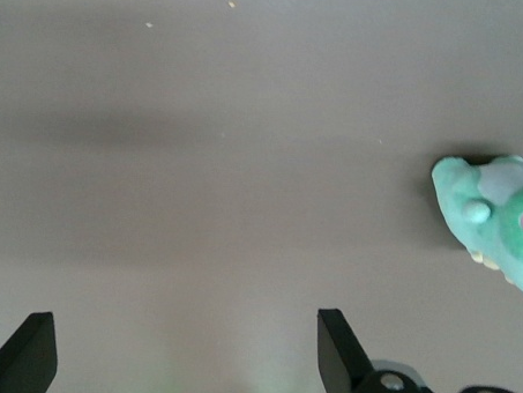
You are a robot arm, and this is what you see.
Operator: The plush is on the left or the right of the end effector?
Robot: right
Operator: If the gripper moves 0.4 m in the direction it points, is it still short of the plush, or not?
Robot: No.
